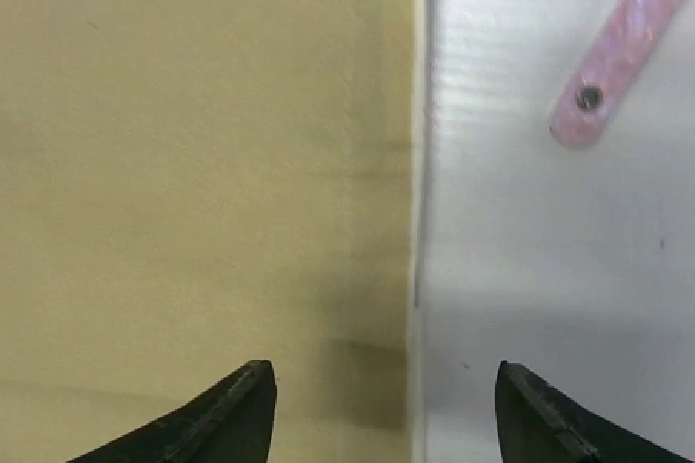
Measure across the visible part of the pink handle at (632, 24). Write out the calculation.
True size ~ 1.4 cm
Edges: (612, 12), (659, 41)
Apparent size = sqrt((659 - 612)**2 + (41 - 12)**2) = 55 px
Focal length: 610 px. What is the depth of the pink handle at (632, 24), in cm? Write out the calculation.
Depth = focal length * true size / apparent size = 610 * 1.4 / 55 = 15.5 cm
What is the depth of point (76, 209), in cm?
18.4
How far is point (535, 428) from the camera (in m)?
0.11
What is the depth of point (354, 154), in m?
0.17
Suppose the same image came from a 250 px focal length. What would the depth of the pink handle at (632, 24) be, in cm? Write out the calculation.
Depth = focal length * true size / apparent size = 250 * 1.4 / 55 = 6.4 cm
